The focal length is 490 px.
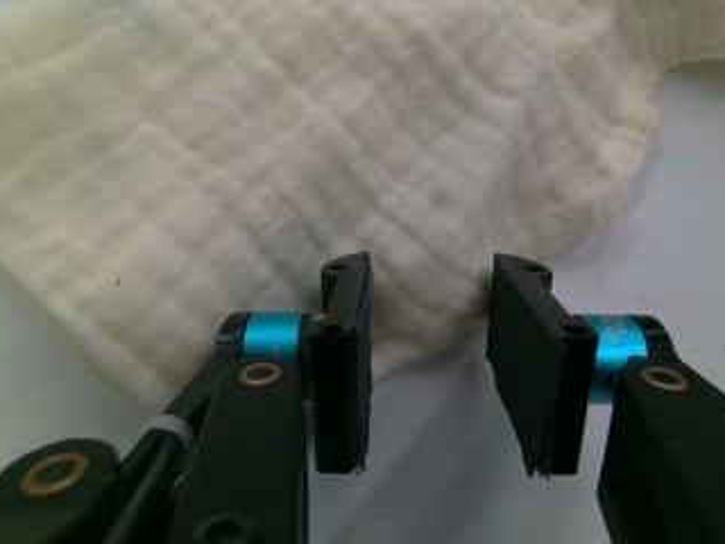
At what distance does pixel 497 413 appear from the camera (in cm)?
10.9

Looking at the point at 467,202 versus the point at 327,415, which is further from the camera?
the point at 467,202

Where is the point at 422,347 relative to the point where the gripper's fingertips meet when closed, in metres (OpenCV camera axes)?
(-0.002, 0.008, -0.015)

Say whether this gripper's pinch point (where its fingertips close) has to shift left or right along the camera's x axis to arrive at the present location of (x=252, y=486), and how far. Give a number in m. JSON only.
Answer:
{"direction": "left", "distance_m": 0.026}

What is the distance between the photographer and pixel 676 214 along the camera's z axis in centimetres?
13.6

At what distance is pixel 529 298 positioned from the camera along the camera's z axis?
8.1cm

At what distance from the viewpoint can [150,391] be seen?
8.6 cm

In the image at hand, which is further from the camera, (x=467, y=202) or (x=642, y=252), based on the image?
(x=642, y=252)

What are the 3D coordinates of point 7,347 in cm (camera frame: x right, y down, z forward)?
(-7.7, 1.6, 10.9)

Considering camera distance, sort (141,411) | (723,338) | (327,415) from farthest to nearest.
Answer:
(723,338) → (141,411) → (327,415)

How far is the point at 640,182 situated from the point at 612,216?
2.2 centimetres

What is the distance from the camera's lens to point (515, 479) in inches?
4.08

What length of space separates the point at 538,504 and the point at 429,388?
0.033m

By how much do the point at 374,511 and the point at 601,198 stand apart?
0.090 metres

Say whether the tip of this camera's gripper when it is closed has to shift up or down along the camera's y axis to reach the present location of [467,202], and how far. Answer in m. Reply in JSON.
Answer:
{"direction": "up", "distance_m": 0.022}

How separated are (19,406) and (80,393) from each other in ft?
0.039

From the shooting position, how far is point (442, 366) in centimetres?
10.5

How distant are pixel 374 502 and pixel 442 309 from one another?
42 millimetres

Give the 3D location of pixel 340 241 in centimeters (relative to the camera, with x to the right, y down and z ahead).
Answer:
(-0.4, -0.6, 10.0)

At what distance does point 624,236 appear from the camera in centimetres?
13.0

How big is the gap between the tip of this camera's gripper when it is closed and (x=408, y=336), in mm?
17

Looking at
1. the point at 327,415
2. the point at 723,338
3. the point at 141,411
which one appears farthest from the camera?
the point at 723,338

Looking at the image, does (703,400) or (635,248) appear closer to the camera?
(703,400)

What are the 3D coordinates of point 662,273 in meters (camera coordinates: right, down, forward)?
(0.080, 0.000, 0.128)

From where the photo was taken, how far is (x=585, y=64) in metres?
0.132

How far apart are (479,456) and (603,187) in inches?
2.88

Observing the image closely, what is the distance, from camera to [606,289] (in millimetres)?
124
